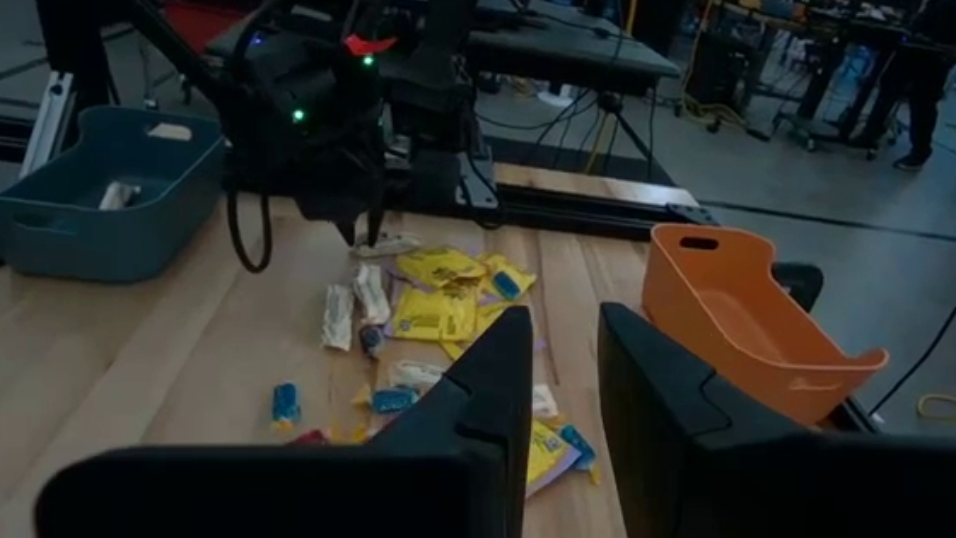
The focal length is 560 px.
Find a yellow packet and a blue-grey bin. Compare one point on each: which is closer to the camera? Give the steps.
Yellow packet: at (434, 265), depth ≈ 53.8 cm
Blue-grey bin: at (55, 238), depth ≈ 41.6 cm
Comparison: 41.6 < 53.8
Closer: blue-grey bin
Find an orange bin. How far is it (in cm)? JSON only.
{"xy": [711, 263], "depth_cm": 59.4}
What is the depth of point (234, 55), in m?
0.351
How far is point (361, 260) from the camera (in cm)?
55.1
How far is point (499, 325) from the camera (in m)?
0.096
